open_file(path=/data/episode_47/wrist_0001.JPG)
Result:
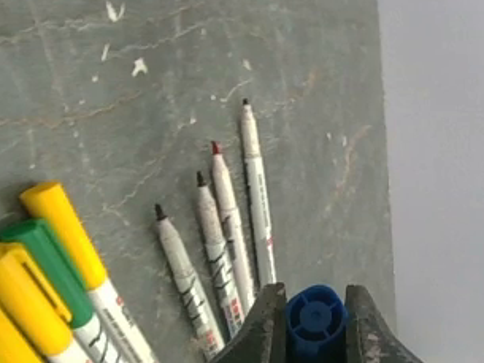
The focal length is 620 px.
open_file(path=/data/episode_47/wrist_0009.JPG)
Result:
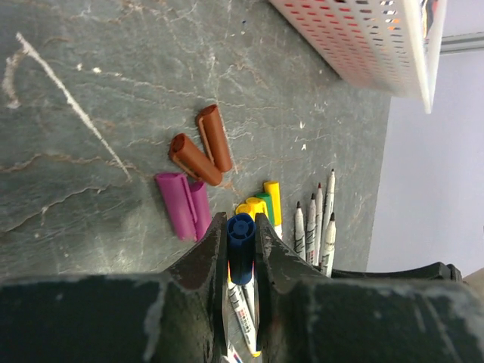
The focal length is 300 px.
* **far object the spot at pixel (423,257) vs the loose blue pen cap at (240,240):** spot at pixel (423,257)
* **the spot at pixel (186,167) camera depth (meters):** 0.164
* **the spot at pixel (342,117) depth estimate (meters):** 0.412
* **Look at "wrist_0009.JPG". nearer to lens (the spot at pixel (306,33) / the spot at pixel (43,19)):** spot at pixel (43,19)
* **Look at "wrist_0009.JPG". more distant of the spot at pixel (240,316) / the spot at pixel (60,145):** spot at pixel (240,316)
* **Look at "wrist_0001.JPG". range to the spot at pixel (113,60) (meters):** 0.252
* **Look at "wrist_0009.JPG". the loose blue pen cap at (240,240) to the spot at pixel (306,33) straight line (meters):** 0.209
